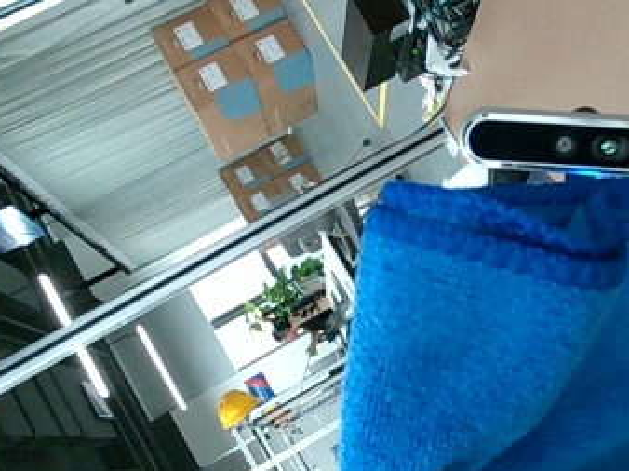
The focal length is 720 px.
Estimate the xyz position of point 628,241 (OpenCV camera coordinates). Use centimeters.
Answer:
(6.6, 0.1, 14.5)

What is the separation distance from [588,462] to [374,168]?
125.6cm

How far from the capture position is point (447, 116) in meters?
1.37

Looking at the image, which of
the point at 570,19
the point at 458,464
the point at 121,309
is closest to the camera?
the point at 458,464

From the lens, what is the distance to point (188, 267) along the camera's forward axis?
1.37 m

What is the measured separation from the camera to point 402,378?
14.1 centimetres

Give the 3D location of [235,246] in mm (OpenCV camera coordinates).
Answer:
(-141, 23, 1360)

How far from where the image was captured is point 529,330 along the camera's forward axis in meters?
0.13

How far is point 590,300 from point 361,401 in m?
0.05

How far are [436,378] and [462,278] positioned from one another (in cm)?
2.1

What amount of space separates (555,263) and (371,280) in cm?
3.6

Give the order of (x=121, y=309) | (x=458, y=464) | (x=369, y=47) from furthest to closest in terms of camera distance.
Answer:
(x=121, y=309) > (x=369, y=47) > (x=458, y=464)

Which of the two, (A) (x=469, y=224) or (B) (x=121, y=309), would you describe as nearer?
(A) (x=469, y=224)

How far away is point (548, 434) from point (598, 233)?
0.150 feet

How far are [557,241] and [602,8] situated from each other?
28.35 inches

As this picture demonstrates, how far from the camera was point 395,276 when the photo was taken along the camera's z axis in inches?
5.50

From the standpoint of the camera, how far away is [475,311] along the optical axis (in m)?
0.14

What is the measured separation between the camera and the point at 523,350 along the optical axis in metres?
0.13

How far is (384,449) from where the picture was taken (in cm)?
14.0

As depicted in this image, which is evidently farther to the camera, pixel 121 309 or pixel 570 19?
pixel 121 309

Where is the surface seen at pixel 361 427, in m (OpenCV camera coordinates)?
(0.009, 0.039, 0.142)

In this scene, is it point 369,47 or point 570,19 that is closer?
point 570,19

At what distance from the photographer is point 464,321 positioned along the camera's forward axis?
13.8 centimetres
